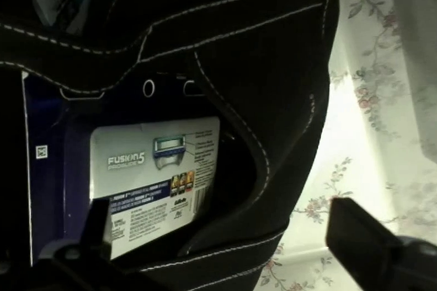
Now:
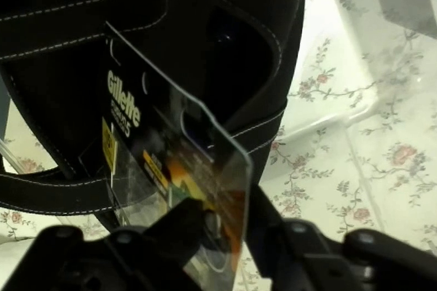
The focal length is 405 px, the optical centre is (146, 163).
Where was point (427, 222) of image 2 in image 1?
out of view
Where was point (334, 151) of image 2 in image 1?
[338, 286]
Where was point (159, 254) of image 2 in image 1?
on the gripper
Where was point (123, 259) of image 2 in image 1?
on the gripper
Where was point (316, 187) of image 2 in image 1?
out of view
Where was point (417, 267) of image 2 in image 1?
on the gripper
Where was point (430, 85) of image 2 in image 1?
out of view
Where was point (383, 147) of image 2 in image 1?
out of view
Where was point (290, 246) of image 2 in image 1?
on the gripper
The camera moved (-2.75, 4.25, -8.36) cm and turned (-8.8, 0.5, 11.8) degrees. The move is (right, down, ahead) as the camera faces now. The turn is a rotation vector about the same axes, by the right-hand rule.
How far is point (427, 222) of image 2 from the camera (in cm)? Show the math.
Same point in image 1: out of view, so can't triangulate
Depth by eye ≈ 64.1 cm
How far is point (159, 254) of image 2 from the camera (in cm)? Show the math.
Same point in image 1: it moves with the camera, so can't triangulate
Depth by eye ≈ 11.3 cm
